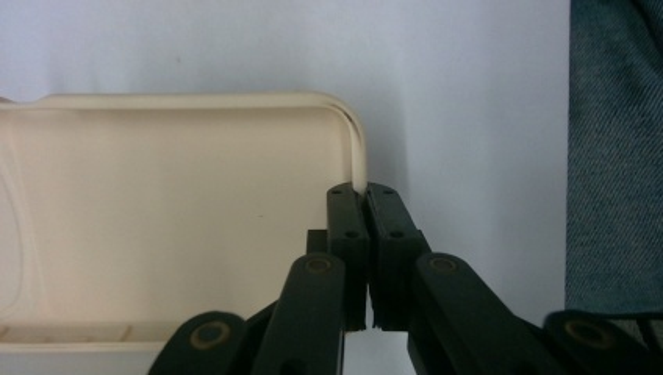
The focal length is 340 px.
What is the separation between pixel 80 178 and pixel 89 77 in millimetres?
78

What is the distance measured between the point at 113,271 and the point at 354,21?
0.395 feet

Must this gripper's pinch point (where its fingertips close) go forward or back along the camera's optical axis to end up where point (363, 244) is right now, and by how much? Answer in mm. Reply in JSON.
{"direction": "back", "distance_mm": 41}

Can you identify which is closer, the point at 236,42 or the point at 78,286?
the point at 78,286

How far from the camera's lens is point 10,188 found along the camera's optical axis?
0.333 ft

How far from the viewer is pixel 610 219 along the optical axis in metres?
0.15

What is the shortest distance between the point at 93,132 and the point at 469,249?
0.13 m

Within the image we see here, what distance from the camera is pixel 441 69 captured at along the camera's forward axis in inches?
4.74

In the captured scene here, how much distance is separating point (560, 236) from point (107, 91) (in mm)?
195

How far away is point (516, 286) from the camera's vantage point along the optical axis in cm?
12.6

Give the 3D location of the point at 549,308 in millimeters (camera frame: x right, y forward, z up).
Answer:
(81, 125, -45)

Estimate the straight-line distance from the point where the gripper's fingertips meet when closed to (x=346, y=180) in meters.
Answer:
0.02

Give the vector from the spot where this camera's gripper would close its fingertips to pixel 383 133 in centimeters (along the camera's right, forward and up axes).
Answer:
(1.0, 1.5, 2.8)

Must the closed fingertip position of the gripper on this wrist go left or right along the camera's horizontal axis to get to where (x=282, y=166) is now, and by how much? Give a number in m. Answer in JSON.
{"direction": "left", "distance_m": 0.024}

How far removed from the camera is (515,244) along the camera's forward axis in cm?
12.4

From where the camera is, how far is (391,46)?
0.12m

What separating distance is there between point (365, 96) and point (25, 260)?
5.06 inches

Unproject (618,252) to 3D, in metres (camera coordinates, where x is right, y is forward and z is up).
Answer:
(0.133, 0.156, -0.030)

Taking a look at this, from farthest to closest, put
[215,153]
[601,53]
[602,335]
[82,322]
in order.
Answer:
[601,53]
[82,322]
[215,153]
[602,335]

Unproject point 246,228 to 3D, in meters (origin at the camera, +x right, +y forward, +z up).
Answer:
(-0.026, 0.104, -0.013)

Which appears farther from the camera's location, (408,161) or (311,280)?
(408,161)

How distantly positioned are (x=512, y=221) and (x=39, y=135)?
0.15m

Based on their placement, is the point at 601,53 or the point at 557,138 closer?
the point at 557,138

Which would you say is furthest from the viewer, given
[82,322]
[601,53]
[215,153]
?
[601,53]

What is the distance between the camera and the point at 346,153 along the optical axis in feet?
0.32

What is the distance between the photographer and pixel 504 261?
0.12 metres

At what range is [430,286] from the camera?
0.200 ft
